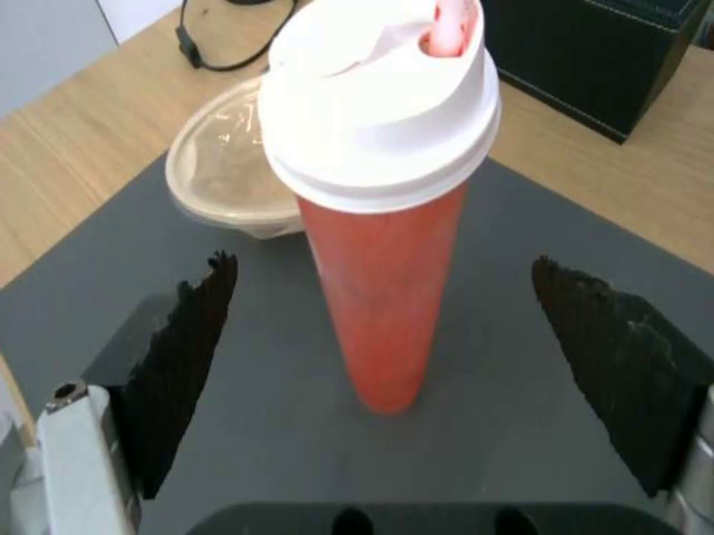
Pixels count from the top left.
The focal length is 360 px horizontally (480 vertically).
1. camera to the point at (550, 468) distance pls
Its depth is about 23.1 centimeters.
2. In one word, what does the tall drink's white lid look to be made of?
Plastic
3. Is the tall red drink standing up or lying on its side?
It is standing upright.
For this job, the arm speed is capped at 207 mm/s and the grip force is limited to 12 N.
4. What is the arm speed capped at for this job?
207 mm/s
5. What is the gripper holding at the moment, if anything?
Nothing
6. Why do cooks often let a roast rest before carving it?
Resting helps the meat keep more of its juices when it is cut.
